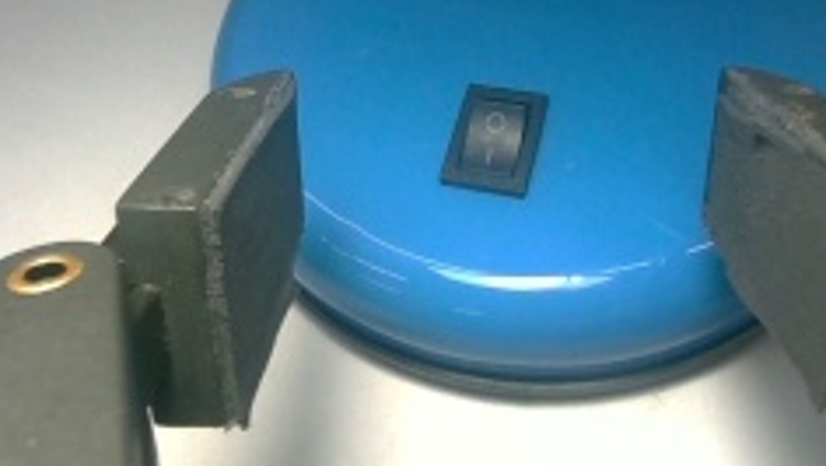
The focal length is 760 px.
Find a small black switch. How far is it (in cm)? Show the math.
Location: (498, 120)
Edges: (456, 129), (534, 149)
Size in pixels = √((534 − 456)² + (149 − 129)²) = 81 px
Actual size ≈ 1.5 cm
Distance from the camera = focal length × actual size / size in pixels = 760 × 1.5 / 81 = 14.1 cm
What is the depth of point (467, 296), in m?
0.126
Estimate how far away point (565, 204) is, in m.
0.130
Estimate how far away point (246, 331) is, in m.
0.080
